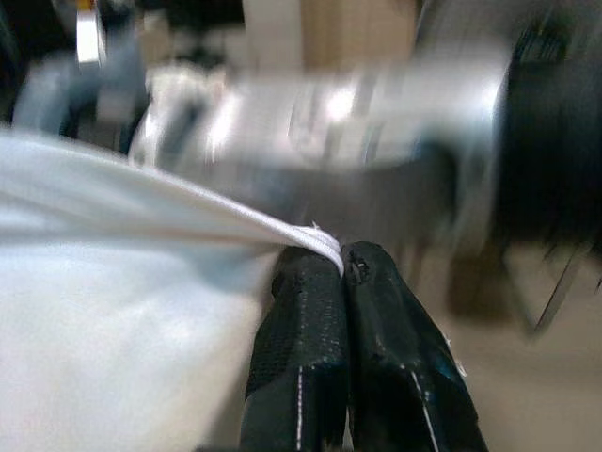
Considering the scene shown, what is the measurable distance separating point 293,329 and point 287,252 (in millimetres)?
25

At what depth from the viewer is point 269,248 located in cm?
8.6

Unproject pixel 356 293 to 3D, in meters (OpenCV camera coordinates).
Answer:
(0.009, 0.012, 0.071)

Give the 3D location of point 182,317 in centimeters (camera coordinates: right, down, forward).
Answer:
(-3.0, 2.2, 9.3)

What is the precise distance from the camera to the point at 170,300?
0.310ft

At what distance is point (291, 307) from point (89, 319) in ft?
0.188

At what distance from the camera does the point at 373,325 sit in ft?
0.208

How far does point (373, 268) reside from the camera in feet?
0.245

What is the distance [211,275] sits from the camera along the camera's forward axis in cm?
9.4

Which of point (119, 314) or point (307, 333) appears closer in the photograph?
point (307, 333)

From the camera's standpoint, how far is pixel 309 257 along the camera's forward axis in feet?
0.263

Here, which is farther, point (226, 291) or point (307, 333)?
point (226, 291)

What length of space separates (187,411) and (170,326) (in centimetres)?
2.0

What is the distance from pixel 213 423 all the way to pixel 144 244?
0.150 ft

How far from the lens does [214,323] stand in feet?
0.295

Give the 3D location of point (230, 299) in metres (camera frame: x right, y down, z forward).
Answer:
(-0.018, 0.017, 0.092)

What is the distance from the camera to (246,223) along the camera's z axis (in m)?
0.086

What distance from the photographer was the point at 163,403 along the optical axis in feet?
0.269

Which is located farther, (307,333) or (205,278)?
(205,278)
